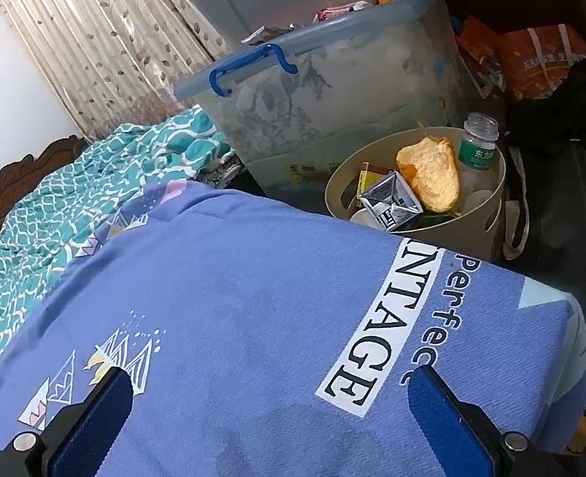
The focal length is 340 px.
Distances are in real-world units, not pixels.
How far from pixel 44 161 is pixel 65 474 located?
8.704 feet

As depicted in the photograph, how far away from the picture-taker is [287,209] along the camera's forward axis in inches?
15.06

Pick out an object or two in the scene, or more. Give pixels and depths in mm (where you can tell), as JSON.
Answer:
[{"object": "clear plastic bottle", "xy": [478, 146]}, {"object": "crinkled yellow paper", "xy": [432, 173], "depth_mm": 335}, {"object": "bin", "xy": [489, 217], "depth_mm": 302}, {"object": "folded grey-and-white carton", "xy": [390, 201], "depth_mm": 313}]

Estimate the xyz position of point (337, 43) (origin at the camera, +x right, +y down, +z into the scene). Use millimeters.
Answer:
(62, -263, 399)

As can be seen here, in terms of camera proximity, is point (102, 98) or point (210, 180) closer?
point (210, 180)

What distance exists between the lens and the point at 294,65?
432mm

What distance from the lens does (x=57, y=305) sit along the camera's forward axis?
0.51 metres

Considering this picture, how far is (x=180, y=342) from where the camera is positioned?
0.952ft

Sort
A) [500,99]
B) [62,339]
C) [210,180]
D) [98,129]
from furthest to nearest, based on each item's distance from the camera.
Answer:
[98,129] > [500,99] > [210,180] > [62,339]

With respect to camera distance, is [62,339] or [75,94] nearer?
[62,339]

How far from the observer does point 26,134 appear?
1849 millimetres

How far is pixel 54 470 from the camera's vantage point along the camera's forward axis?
0.05 m

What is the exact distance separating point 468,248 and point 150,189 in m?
0.57

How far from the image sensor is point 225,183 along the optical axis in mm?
717

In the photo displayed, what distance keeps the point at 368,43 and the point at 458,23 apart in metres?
0.78

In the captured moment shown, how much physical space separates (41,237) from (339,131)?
1700mm

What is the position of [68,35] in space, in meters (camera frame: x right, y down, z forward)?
(-1.320, -1.314, 1.465)

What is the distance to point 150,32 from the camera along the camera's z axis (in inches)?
50.42
